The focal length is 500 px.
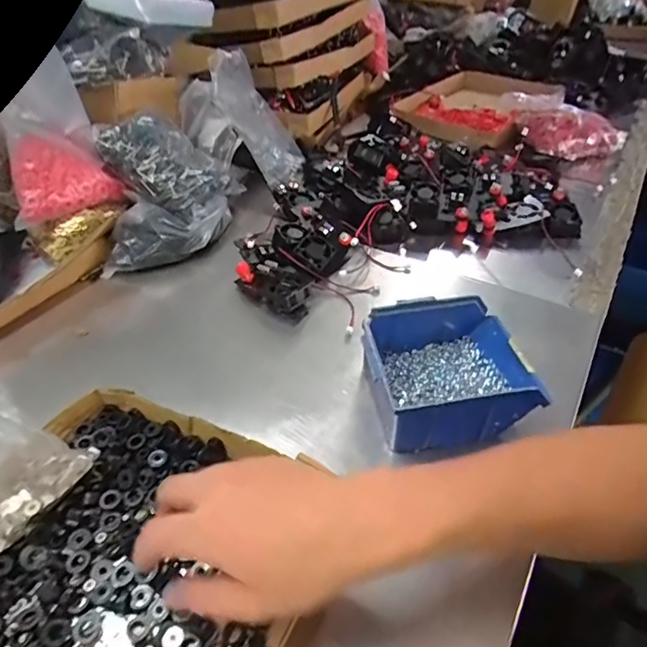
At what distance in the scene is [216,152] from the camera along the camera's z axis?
744mm

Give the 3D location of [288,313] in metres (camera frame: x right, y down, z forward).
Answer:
(-0.040, -0.012, 0.571)

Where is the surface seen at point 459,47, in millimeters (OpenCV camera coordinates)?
(365, -738, 1347)

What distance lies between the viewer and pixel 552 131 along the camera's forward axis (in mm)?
812

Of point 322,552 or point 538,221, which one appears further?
point 538,221

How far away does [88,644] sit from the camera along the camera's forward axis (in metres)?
0.319

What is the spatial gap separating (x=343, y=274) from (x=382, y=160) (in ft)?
0.739

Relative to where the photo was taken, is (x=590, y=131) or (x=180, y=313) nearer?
(x=180, y=313)

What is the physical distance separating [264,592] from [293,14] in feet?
2.939

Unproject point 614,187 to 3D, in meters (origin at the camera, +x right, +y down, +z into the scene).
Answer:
(0.423, -0.198, 0.731)

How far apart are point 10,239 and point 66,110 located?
7.31 inches

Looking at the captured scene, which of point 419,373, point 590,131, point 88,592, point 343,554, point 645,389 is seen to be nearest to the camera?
point 343,554

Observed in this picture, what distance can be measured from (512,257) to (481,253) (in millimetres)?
42

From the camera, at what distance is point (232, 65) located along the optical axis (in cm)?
70.0

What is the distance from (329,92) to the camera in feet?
3.165

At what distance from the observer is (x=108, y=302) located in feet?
2.112

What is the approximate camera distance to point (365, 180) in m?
0.744

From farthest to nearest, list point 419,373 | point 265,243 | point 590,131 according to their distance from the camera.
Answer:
1. point 590,131
2. point 265,243
3. point 419,373

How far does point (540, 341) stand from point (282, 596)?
17.97 inches

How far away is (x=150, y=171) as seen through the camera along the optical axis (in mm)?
634

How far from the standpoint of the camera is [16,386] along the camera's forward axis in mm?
598

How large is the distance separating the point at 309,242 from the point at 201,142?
0.276 metres

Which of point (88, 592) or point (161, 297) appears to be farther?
point (161, 297)
